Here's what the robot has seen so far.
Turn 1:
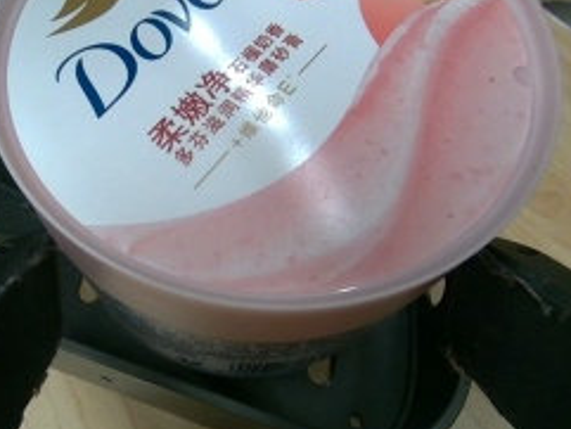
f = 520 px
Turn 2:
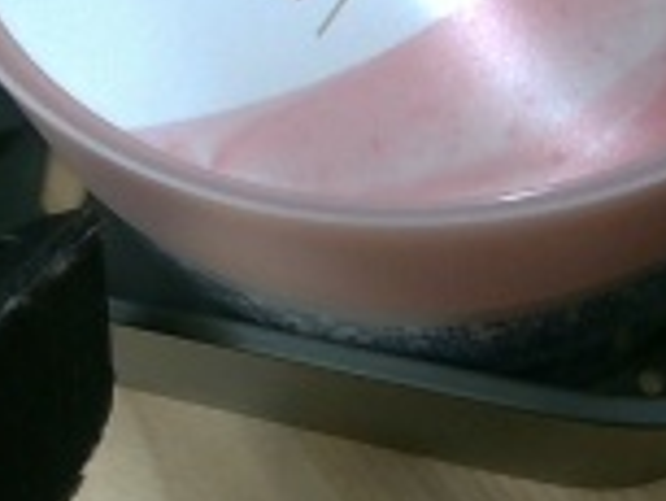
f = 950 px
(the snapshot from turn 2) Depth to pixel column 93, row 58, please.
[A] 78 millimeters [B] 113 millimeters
[A] 78 millimeters
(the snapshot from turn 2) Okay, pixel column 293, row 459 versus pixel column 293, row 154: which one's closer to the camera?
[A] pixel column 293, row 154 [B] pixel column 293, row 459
[A] pixel column 293, row 154
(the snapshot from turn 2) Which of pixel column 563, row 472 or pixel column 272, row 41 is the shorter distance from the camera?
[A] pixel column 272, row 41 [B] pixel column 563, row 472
[A] pixel column 272, row 41
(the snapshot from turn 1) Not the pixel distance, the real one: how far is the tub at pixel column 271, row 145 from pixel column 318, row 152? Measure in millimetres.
6 millimeters
